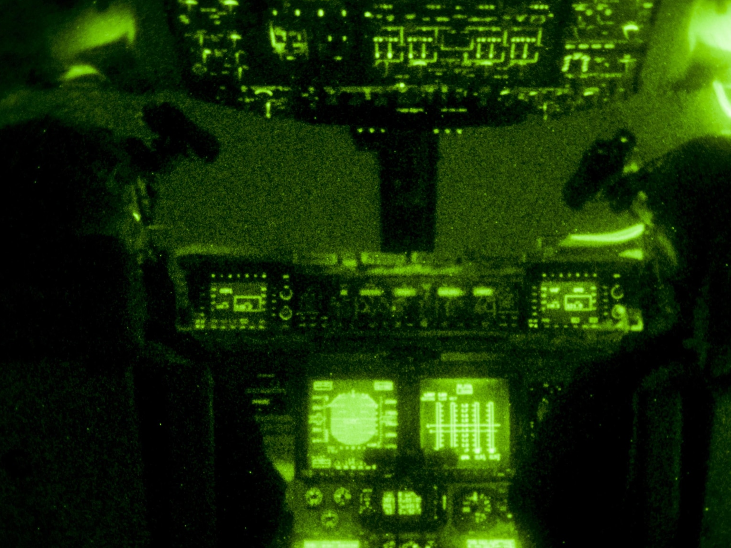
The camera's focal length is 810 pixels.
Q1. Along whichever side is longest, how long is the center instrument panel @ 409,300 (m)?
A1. 0.77

